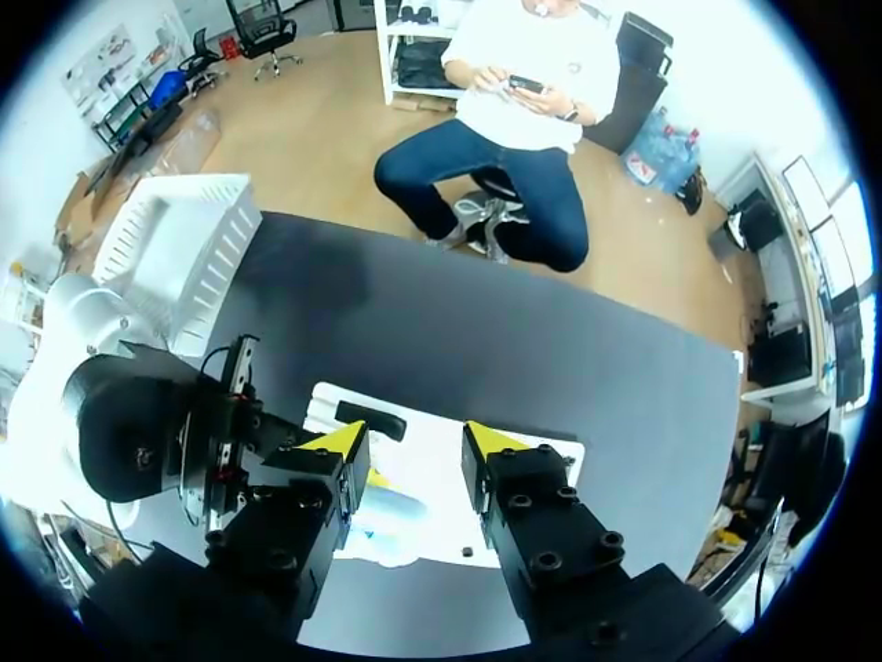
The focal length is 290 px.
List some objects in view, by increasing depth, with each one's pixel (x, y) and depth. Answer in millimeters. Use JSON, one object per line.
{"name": "white board", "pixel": [423, 466], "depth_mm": 261}
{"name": "cardboard box", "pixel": [405, 101], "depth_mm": 1459}

